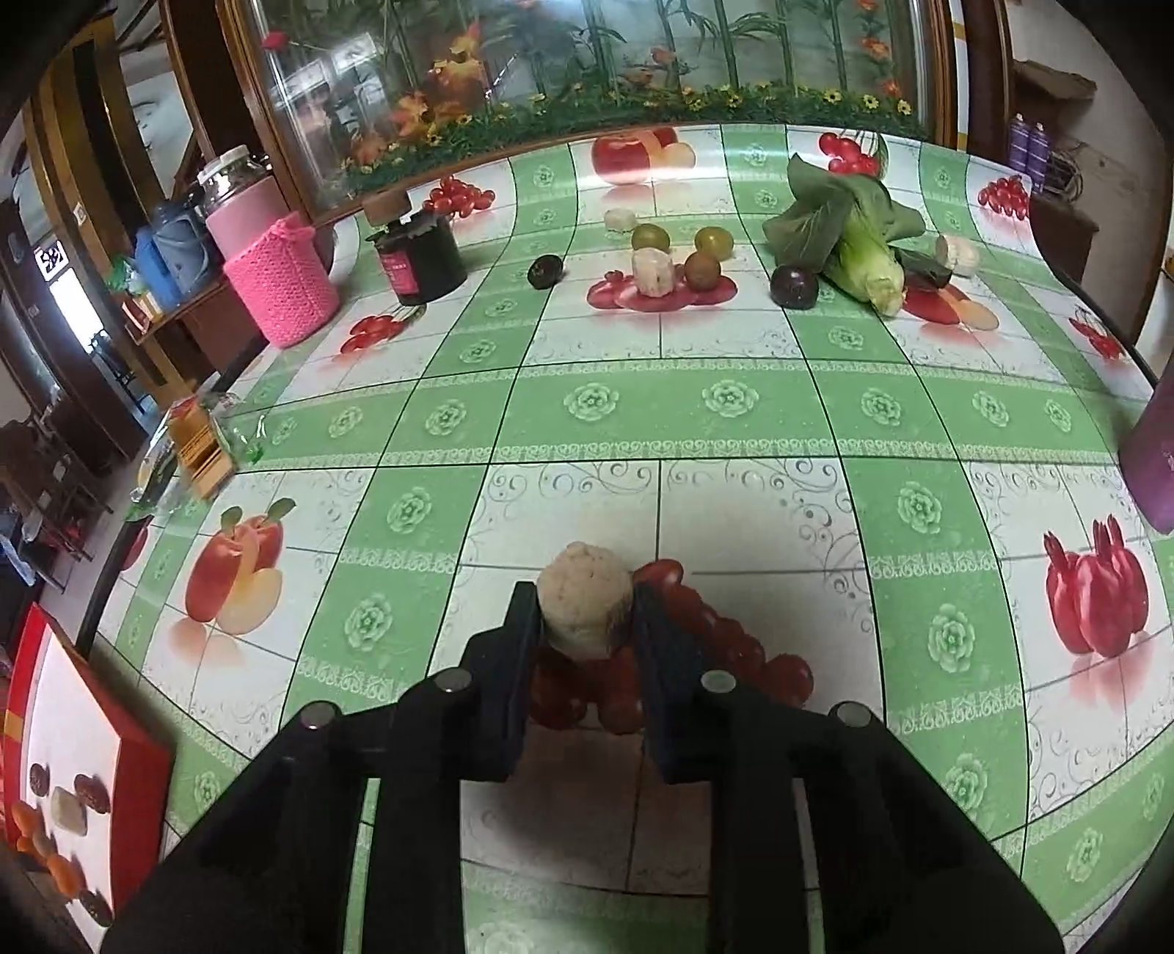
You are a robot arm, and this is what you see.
Q: Suppose the beige chunk @ (585, 588) gets packed so it sits right over the pink knit-covered jar @ (279, 276). In the photo, does the beige chunk @ (585, 588) move left or right?
Options: right | left
A: left
Q: When sorting by increasing size, is it an error if the pink knit-covered jar @ (279, 276) comes earlier than the beige chunk @ (585, 588)?
Options: no | yes
A: yes
Q: Does nudging the pink knit-covered jar @ (279, 276) toward the right edge of the picture mean closing in on the beige chunk @ (585, 588) sideways?
Options: yes | no
A: yes
Q: If pixel size alone were used to judge real size, would that method underestimate or overestimate the pink knit-covered jar @ (279, 276) relative to the beige chunk @ (585, 588)?
Options: underestimate | overestimate
A: underestimate
Q: If someone denied that the beige chunk @ (585, 588) is nearer the camera than the pink knit-covered jar @ (279, 276), would they be right or wrong?
Options: right | wrong
A: wrong
Q: Reading the photo row by row from the top, which of the beige chunk @ (585, 588) or the pink knit-covered jar @ (279, 276) would you reach first?
Options: the pink knit-covered jar | the beige chunk
A: the pink knit-covered jar
